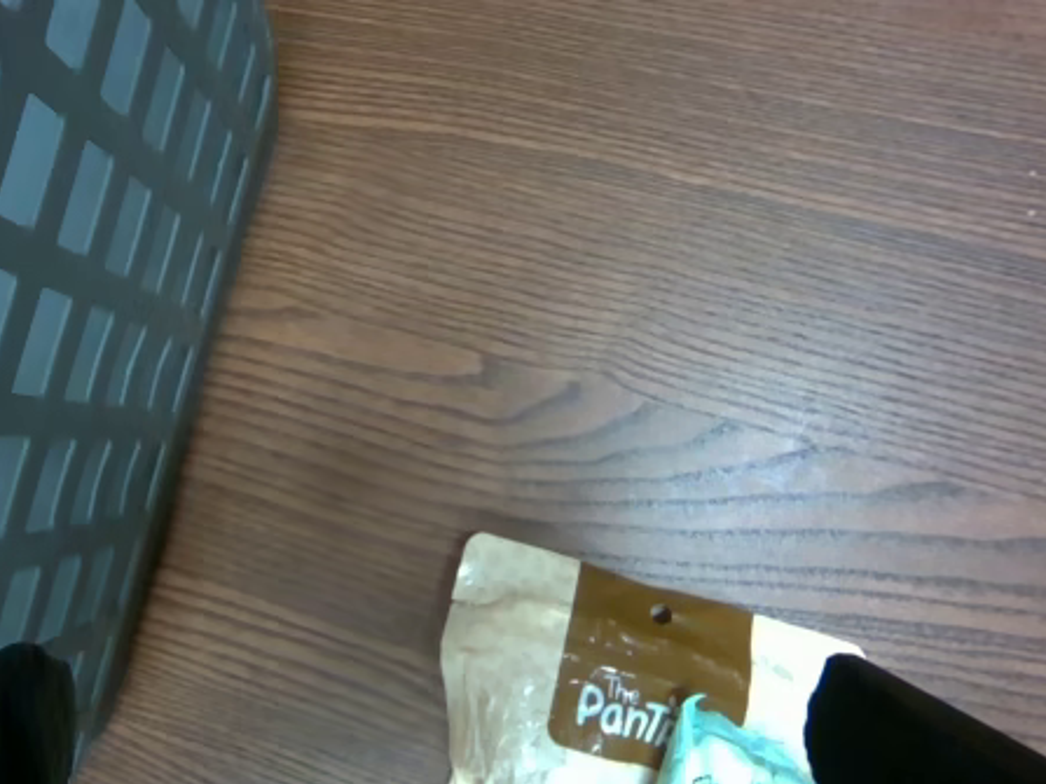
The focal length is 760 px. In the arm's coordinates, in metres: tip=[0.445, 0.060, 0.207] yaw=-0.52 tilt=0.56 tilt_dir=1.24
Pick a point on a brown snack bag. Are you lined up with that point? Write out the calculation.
Brown snack bag: pixel (581, 651)
Going straight down, the gripper lands at: (487, 561)
Gap right in the image ≈ 0.034 m
Gap up in the image ≈ -0.031 m
Image right, in the arm's axes = (cos(yaw), sin(yaw)) = (cos(-0.52), sin(-0.52)) = (0.868, -0.497)
Image up, in the arm's axes = (-sin(yaw), cos(yaw)) = (0.497, 0.868)
Move = gap right * image right + gap up * image up = 0.034 * (0.868, -0.497) + (-0.031) * (0.497, 0.868) = (0.014, -0.044) m
Goal = tip + move = (0.445, 0.060) + (0.014, -0.044) = (0.459, 0.016) m
Distance to move = sqrt(0.014^2 + (-0.044)^2) = 0.046 m
Lined up (within 0.02 m)? 0.046 >= 0.02, so no
